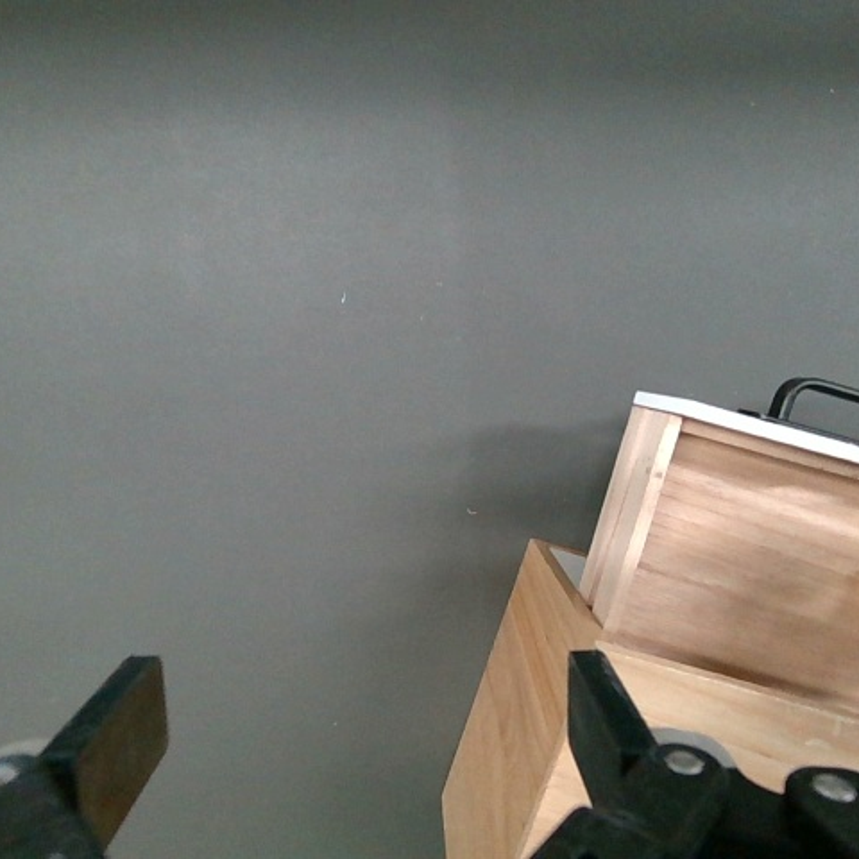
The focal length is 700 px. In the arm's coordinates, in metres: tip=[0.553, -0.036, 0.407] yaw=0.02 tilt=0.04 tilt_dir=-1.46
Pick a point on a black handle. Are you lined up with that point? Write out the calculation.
Black handle: at (788, 392)
Where the gripper would land: (399, 449)
Offset right in the image: about 0.237 m
Offset up in the image: about 0.053 m
Image right, in the arm's axes = (cos(yaw), sin(yaw)) = (cos(0.02), sin(0.02)) = (1.000, 0.020)
Image up, in the arm's axes = (-sin(yaw), cos(yaw)) = (-0.020, 1.000)
Move = offset right * image right + offset up * image up = 0.237 * (1.000, 0.020) + 0.053 * (-0.020, 1.000) = (0.236, 0.058) m
New position = tip + move = (0.553, -0.036) + (0.236, 0.058) = (0.789, 0.022) m
Length of the move = sqrt(0.236^2 + 0.058^2) = 0.243 m
Lined up (within 0.02 m)? 0.243 >= 0.02, so no
